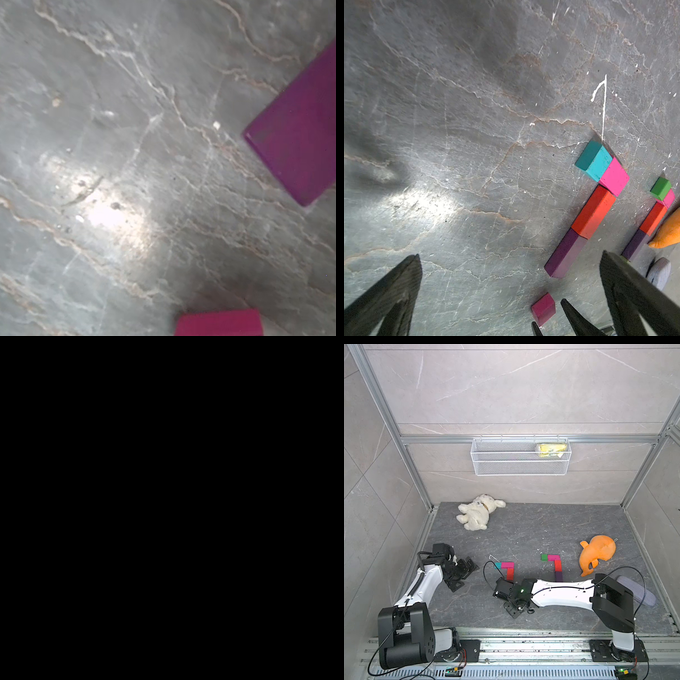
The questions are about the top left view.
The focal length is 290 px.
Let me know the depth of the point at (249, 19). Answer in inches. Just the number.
3.6

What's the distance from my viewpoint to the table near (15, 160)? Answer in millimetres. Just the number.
110

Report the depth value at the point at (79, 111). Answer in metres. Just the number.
0.104

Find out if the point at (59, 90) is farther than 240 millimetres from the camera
no

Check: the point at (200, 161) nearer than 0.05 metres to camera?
no

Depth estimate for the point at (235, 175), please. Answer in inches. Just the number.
3.8

